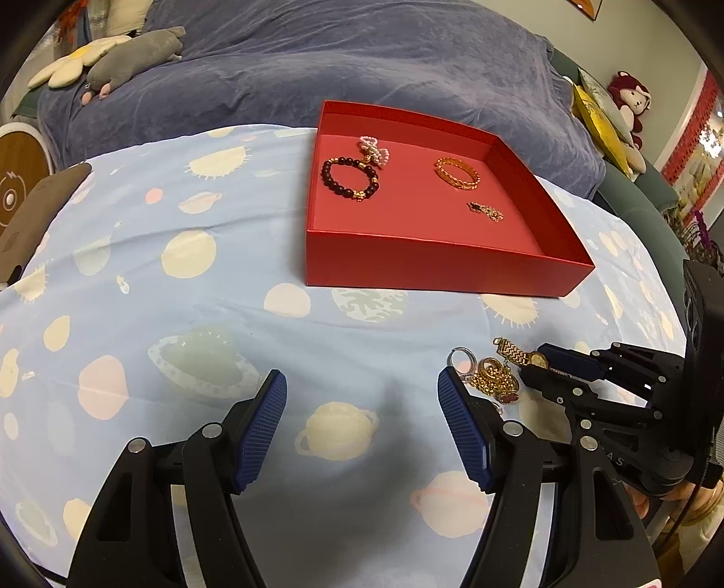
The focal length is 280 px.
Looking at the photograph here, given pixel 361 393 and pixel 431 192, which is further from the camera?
pixel 431 192

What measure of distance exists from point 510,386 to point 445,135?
31.3 cm

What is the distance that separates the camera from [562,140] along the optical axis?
72.1 cm

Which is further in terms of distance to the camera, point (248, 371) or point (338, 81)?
point (338, 81)

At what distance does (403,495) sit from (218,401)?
4.36 inches

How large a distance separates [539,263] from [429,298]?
89mm

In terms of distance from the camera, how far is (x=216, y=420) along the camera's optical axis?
12.4 cm

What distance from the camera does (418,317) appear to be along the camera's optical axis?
0.185 meters

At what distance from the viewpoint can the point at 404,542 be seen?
106mm

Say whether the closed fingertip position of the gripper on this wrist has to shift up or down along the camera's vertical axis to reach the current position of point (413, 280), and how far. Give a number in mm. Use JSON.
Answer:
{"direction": "up", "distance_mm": 51}

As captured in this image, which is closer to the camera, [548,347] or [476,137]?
[548,347]

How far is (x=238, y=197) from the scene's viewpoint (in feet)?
0.701

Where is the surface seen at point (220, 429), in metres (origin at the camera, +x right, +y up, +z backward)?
(-0.044, -0.038, -0.071)

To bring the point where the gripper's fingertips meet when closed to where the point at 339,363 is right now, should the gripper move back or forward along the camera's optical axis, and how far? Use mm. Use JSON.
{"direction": "forward", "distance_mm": 27}

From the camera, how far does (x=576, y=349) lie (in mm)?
199

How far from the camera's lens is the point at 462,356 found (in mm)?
175

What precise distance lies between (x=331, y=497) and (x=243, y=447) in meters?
0.075

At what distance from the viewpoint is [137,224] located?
178 millimetres

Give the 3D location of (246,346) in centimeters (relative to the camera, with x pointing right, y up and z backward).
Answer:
(-6.7, -2.4, -15.0)

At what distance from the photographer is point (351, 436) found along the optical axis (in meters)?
0.136

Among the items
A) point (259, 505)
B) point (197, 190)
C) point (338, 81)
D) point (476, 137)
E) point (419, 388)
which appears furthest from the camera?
point (338, 81)

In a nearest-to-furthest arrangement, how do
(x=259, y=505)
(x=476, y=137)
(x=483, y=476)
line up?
(x=483, y=476), (x=259, y=505), (x=476, y=137)

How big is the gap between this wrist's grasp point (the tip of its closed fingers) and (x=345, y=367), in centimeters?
2.8

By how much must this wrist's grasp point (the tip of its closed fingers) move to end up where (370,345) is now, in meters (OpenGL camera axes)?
(0.004, 0.010, -0.037)

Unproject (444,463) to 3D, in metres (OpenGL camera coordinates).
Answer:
(0.045, -0.090, -0.135)

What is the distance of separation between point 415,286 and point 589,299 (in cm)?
22.5

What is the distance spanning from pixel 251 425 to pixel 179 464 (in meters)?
0.028
